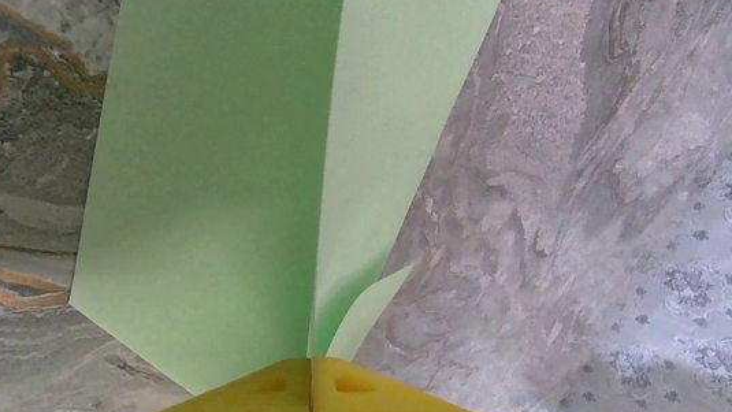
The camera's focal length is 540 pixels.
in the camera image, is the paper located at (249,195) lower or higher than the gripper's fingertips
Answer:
higher
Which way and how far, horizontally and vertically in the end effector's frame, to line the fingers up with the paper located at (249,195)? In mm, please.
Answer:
left by 12 mm and up by 22 mm
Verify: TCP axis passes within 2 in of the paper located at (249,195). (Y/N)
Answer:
Y
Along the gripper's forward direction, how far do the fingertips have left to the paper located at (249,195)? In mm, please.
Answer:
31 mm
